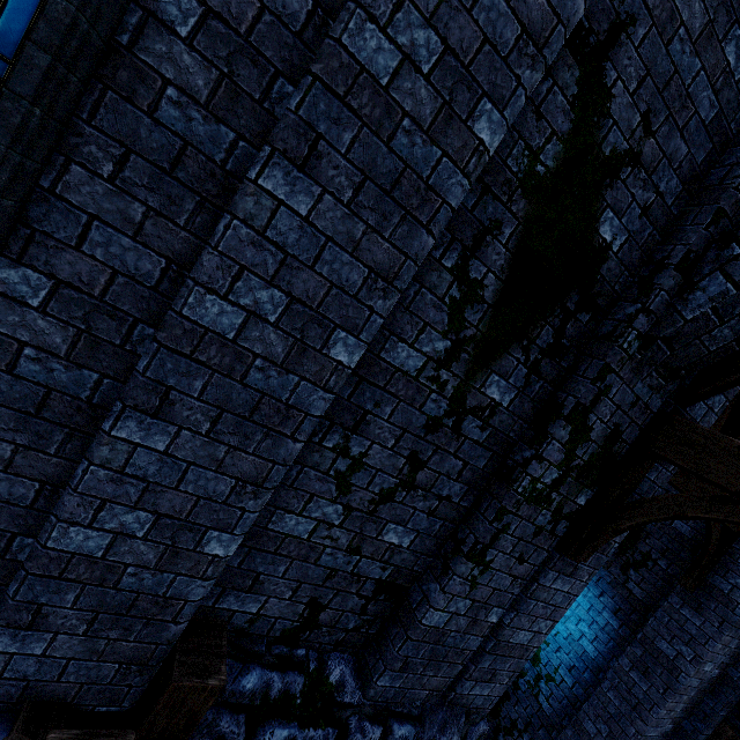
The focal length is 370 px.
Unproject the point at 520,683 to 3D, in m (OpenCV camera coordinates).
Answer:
(3.37, 7.02, 8.27)

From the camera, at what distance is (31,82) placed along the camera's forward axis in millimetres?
1435

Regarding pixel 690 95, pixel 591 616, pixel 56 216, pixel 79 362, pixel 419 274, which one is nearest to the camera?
pixel 56 216

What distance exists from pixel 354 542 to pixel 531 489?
5.24 ft

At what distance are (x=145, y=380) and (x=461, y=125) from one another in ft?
7.12

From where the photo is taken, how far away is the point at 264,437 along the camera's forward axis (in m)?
2.23

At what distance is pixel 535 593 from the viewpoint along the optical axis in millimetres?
3789

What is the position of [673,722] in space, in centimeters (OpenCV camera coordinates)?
(626, 727, 764)

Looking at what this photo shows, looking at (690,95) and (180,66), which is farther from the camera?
(690,95)

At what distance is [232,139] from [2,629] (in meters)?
2.99

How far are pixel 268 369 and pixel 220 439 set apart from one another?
50 cm

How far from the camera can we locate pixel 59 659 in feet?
7.39

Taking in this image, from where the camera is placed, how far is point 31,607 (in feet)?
6.86

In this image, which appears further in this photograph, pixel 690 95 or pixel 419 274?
pixel 690 95

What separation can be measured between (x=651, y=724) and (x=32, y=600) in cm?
926

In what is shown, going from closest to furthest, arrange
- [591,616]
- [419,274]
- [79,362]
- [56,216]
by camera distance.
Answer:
[56,216] → [79,362] → [419,274] → [591,616]

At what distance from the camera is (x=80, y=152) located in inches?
69.0

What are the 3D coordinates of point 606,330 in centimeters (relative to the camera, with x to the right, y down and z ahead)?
(204, -34, 319)

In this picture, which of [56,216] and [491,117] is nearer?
[56,216]

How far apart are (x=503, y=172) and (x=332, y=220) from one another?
4.40ft

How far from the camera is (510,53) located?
6.50 ft

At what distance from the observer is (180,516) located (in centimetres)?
221

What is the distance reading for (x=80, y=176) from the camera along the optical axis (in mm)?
1780
